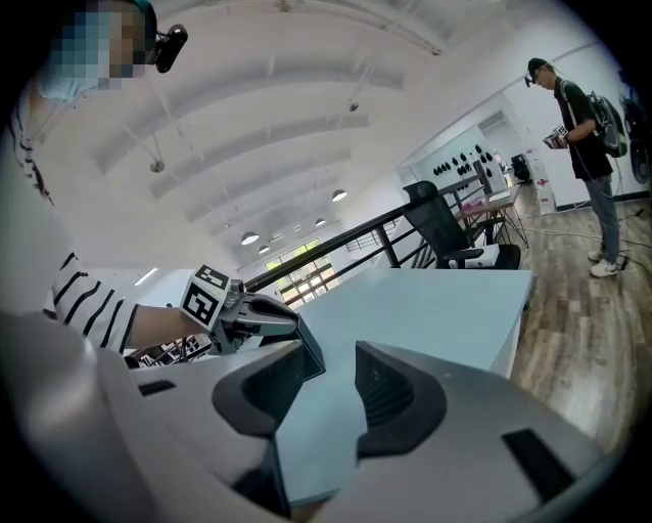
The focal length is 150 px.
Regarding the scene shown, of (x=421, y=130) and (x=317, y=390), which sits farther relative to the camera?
(x=421, y=130)

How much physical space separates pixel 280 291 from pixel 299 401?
6.50 meters

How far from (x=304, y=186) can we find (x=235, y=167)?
8.546ft

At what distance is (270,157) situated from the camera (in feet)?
11.06

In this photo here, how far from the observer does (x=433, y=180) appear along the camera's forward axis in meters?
4.51

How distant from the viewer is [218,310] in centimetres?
19.9

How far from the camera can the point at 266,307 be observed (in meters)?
0.29

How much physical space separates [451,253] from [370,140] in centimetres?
521.8

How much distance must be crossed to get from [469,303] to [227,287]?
477 millimetres

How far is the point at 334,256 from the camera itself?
7054mm

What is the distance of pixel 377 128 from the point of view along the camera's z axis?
144.19 inches

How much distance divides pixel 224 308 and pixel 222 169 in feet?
13.60

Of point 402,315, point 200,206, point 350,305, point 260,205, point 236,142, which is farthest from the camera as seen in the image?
point 260,205

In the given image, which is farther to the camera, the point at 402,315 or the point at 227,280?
the point at 402,315

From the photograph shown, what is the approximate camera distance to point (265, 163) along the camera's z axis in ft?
11.42

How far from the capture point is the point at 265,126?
2515mm

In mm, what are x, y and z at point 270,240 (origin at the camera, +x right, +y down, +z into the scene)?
(-2358, -911, 6306)

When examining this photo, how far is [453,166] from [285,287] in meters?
7.68

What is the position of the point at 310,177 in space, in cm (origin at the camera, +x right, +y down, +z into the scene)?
(-55.1, -289.5, 494.3)

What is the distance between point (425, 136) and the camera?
8.938ft

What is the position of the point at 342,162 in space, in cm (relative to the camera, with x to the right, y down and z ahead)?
(59.8, -357.3, 499.2)

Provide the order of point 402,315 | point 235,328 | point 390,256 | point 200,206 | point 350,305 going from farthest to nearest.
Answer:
point 200,206 > point 390,256 > point 350,305 > point 402,315 > point 235,328

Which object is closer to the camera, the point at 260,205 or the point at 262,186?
the point at 262,186
